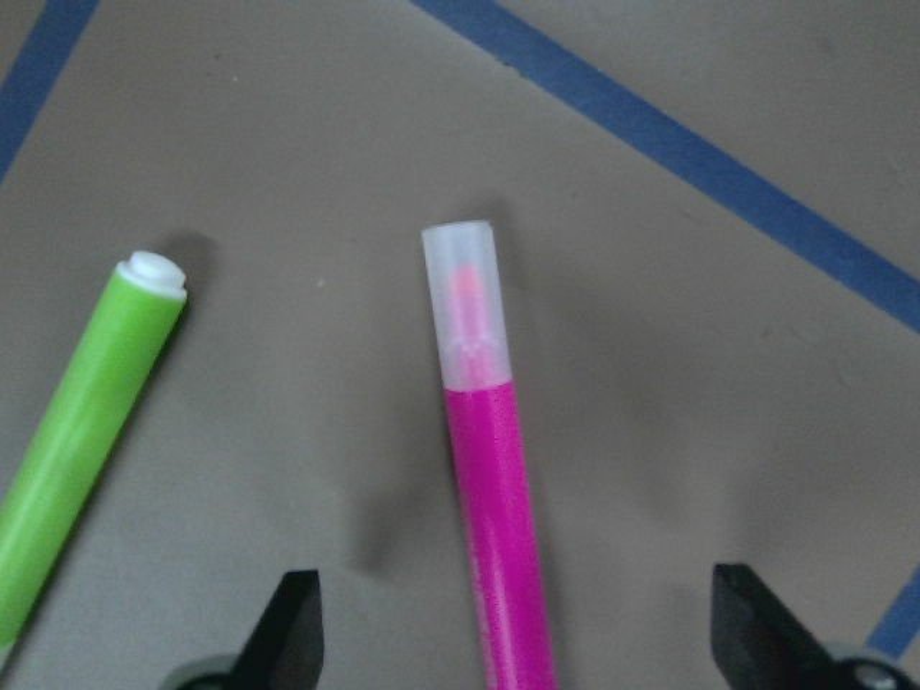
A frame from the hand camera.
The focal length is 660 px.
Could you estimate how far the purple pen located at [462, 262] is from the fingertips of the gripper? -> Approximately 3.1 inches
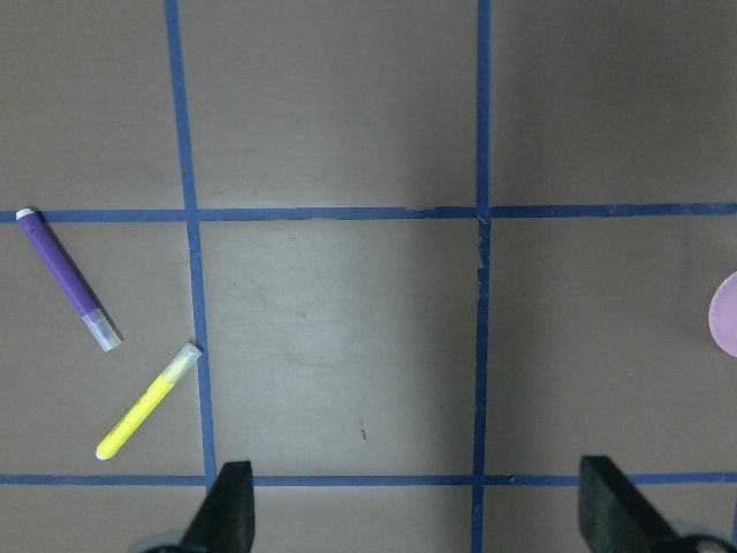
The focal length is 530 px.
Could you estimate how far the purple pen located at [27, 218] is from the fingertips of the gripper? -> Approximately 16.1 inches
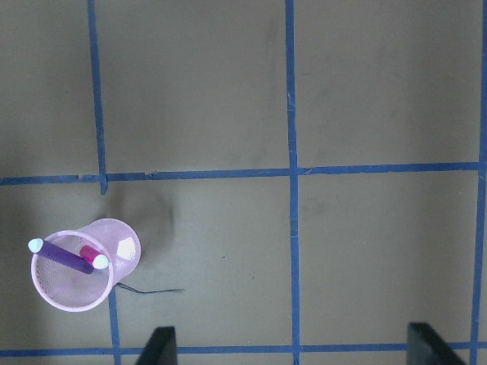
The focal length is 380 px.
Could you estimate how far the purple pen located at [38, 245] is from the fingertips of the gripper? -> Approximately 12.3 inches
